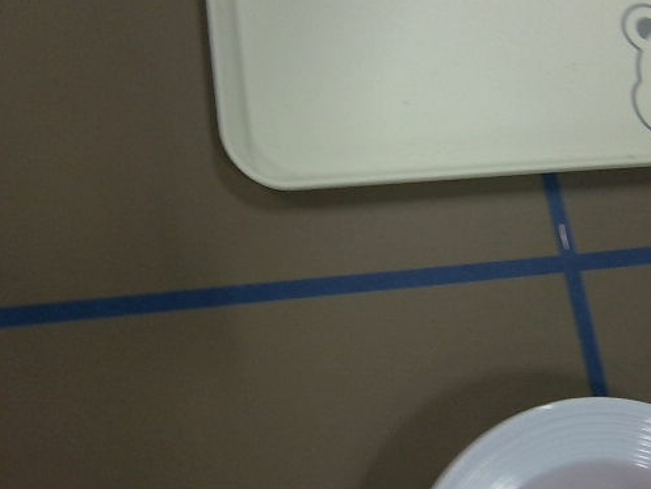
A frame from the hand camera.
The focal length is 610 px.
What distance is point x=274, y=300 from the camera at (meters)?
0.344 m
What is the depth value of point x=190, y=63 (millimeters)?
380 mm
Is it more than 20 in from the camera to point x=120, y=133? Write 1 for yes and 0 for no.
0
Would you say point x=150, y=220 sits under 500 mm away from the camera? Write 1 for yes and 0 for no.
1
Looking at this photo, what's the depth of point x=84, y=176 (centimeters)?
36.2 cm
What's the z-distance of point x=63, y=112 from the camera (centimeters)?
37.2 cm
